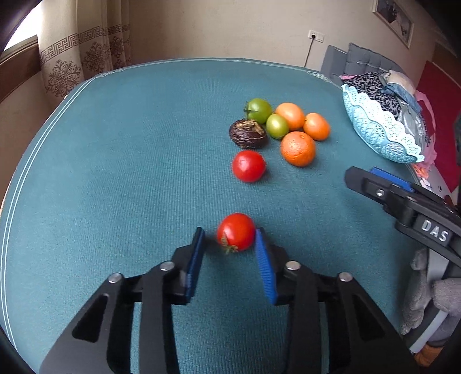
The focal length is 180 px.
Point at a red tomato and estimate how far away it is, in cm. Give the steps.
Location: (248, 164)
Edge pixels: (234, 157), (262, 174)
Apparent size = √((262 − 234)² + (174 − 157)²) = 33 px
True size ≈ 2.9 cm
Distance from the camera = focal length × true size ÷ apparent size = 180 × 2.9 ÷ 33 = 15.8 cm
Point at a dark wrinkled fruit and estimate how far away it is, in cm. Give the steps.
Location: (247, 134)
Edge pixels: (229, 134), (266, 134)
Apparent size = 266 − 229 = 37 px
True size ≈ 4.0 cm
Distance from the camera = focal length × true size ÷ apparent size = 180 × 4.0 ÷ 37 = 19.5 cm
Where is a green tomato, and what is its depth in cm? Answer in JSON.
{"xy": [258, 109], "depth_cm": 20.0}
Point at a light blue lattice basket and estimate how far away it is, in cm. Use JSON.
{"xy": [375, 125], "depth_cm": 17.8}
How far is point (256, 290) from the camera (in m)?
0.112
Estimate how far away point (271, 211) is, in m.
0.151
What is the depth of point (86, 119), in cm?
19.5
